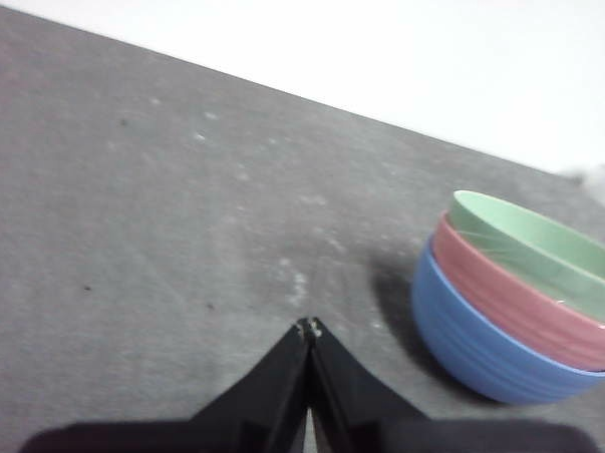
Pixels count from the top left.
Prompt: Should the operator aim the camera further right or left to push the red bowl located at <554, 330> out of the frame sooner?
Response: left

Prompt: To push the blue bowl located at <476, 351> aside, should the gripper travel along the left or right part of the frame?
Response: right

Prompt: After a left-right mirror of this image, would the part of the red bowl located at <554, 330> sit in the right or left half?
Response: left

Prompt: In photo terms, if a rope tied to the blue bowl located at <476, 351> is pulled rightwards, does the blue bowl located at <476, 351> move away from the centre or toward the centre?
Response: away from the centre

